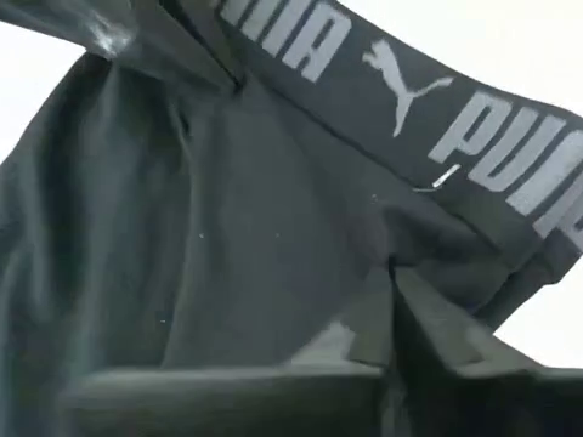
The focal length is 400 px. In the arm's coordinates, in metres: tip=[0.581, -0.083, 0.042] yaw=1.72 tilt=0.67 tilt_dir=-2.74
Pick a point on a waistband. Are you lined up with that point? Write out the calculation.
Waistband: pixel (417, 112)
Where the gripper would land if lowered vertically: (388, 286)
Gap right in the image ≈ 0.010 m
Gap up in the image ≈ 0.061 m
Image right, in the arm's axes = (cos(yaw), sin(yaw)) = (cos(1.72), sin(1.72)) = (-0.149, 0.989)
Image up, in the arm's axes = (-sin(yaw), cos(yaw)) = (-0.989, -0.149)
Move = gap right × image right + gap up × image up = 0.010 × (-0.149, 0.989) + 0.061 × (-0.989, -0.149) = (-0.062, 0.001) m
Target = tip + move = (0.581, -0.083) + (-0.062, 0.001) = (0.519, -0.082) m
Distance to move = √((-0.062)² + 0.001²) = 0.062 m
Lined up (within 0.02 m)? 0.062 ≥ 0.02, so no
